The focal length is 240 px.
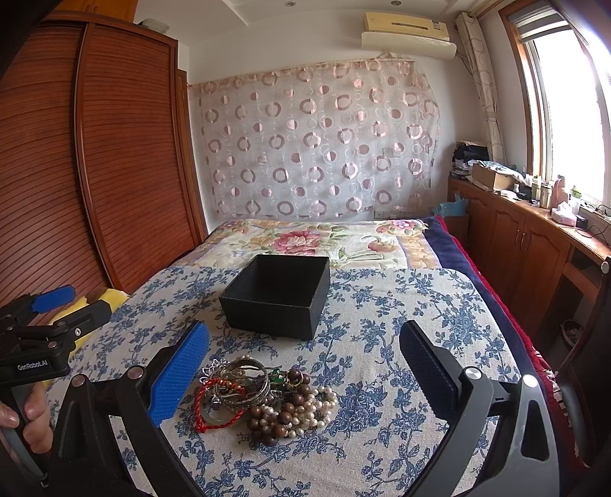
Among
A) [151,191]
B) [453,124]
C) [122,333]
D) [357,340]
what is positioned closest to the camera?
[357,340]

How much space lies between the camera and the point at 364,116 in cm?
174.7

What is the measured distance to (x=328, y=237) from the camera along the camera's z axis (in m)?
1.310

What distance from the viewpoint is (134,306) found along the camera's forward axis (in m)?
0.381

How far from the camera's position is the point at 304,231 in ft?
4.640

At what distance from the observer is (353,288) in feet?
1.266

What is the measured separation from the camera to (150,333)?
311mm

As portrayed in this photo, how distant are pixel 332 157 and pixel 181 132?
1303mm

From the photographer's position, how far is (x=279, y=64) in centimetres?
162.3

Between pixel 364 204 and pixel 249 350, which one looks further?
pixel 364 204

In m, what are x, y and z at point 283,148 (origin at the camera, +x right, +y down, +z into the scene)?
(-0.194, -0.998, 1.987)

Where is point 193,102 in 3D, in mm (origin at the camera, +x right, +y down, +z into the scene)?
(-1142, -1593, 1828)

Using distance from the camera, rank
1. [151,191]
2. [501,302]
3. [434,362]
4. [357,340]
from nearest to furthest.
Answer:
[434,362] → [357,340] → [501,302] → [151,191]

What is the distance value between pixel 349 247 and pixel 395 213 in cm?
114.0

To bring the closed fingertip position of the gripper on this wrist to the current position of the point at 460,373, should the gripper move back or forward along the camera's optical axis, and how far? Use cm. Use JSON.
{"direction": "back", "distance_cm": 6.8}

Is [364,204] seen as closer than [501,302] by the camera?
No

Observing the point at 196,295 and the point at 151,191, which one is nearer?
the point at 196,295

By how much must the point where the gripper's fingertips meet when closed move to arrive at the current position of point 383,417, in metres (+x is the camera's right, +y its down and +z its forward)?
(0.076, 0.119, 0.053)

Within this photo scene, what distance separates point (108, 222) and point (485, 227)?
2217 millimetres

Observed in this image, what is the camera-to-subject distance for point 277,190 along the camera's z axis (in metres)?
2.172

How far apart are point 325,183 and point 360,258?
4.019 ft

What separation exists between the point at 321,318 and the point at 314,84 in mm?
2109

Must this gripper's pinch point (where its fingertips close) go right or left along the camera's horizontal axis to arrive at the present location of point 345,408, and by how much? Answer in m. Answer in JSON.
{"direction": "right", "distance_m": 0.040}

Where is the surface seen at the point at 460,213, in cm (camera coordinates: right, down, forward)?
(124.4, -35.5, 155.1)

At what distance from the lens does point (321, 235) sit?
134.8cm

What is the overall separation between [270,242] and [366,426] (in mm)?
1225

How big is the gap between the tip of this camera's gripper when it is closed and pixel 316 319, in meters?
0.173
